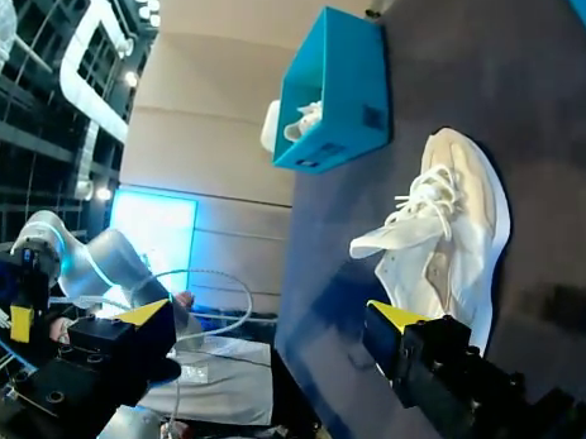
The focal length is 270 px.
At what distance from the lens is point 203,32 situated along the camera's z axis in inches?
72.41

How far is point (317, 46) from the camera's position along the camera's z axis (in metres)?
0.57

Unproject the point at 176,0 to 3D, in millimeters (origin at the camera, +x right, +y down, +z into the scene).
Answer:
(-903, -1780, 1461)

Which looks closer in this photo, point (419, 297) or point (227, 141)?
point (419, 297)

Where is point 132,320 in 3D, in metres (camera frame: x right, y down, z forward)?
(-0.056, 0.037, 0.077)

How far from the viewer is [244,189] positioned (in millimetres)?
2041

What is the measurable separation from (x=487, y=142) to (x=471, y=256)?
148mm

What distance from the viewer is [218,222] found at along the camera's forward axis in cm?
198.7

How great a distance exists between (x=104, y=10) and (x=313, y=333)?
565.4cm

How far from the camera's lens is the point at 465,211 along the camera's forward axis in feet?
0.75

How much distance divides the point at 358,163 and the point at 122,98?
618.2 centimetres

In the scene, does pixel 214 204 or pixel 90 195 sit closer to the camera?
pixel 214 204

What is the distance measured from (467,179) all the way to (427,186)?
4.8 centimetres

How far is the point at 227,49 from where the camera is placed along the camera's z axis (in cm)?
191.5

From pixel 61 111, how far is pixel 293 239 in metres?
5.63

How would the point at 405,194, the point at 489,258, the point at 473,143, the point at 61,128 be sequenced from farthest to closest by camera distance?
the point at 61,128 → the point at 405,194 → the point at 473,143 → the point at 489,258

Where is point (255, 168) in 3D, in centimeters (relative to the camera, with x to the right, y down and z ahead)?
(-29.6, -39.8, 205.6)

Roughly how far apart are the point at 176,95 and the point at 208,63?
0.39 meters

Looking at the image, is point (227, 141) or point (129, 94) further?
point (129, 94)

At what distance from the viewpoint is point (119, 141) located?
484.1cm

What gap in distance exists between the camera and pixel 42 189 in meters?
3.52

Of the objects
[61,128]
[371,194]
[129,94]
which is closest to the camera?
[371,194]

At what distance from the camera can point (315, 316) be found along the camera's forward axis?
0.68 metres
